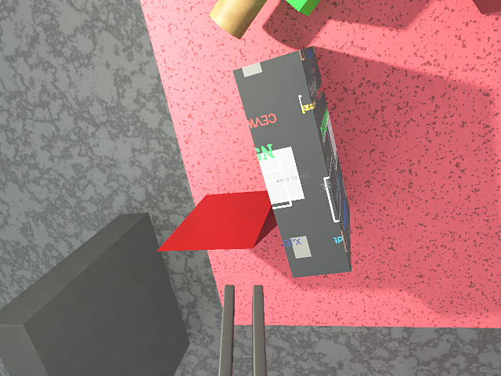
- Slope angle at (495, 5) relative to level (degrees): 90
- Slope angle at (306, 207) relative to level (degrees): 0
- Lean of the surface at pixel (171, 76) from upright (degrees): 90
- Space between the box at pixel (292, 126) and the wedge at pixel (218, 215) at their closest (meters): 0.032
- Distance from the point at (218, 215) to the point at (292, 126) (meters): 0.199
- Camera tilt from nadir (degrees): 26
